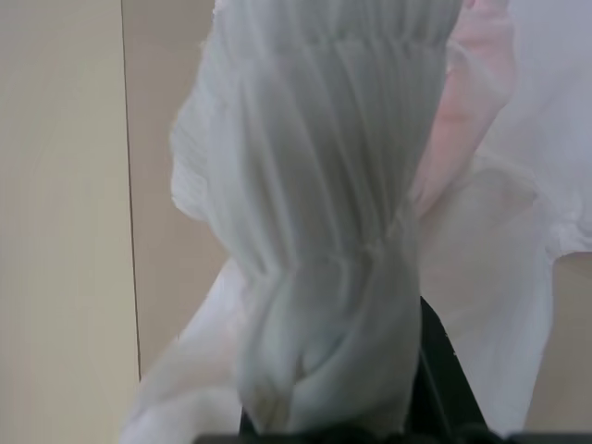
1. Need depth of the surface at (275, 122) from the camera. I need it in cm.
6.2 cm
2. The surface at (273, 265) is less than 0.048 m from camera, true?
no
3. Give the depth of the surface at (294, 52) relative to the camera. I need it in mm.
62 mm
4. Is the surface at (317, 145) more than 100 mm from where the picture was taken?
no
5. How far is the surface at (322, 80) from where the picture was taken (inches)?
2.5 in
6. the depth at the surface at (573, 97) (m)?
0.148 m
